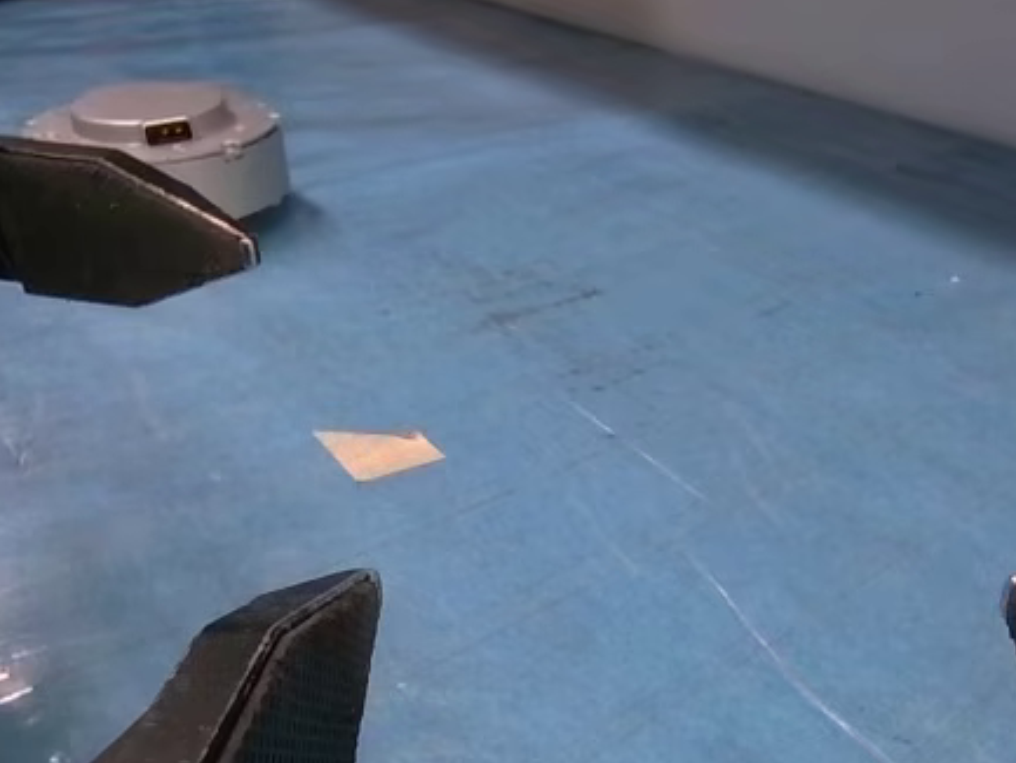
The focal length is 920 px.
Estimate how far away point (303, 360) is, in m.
0.29
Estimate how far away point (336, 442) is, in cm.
25.2
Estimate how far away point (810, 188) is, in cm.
44.1
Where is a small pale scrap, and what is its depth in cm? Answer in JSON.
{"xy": [369, 456], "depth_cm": 24.8}
